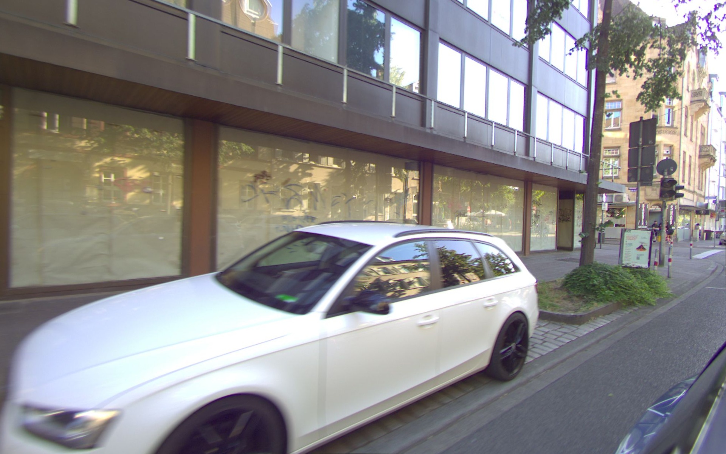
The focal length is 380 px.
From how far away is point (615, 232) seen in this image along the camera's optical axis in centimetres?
3158

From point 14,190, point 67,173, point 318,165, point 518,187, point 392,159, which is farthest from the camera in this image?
point 518,187

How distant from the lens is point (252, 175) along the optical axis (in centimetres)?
715

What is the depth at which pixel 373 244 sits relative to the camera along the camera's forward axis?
8.83ft

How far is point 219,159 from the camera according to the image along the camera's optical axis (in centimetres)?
670

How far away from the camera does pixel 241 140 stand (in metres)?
6.98

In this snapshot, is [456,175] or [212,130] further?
[456,175]

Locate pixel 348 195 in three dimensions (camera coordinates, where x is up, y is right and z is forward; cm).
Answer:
(61, -23, 867)

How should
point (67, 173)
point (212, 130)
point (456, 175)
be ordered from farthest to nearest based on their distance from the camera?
point (456, 175)
point (212, 130)
point (67, 173)

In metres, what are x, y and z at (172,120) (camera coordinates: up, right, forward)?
(1.64, -3.08, 6.25)

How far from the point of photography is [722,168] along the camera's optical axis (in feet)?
137

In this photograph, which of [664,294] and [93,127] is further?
[664,294]

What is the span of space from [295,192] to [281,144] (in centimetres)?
96

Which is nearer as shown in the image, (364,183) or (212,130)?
(212,130)

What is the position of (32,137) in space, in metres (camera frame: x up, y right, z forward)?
(1.11, -4.42, 5.09)

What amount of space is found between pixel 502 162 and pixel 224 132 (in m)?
7.51

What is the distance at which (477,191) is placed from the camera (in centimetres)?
1208

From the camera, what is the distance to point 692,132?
33466mm

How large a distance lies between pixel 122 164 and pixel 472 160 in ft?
27.0

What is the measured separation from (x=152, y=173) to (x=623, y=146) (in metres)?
36.3

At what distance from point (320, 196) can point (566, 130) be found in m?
16.1

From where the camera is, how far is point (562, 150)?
16.1 meters

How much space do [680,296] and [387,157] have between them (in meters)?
7.03
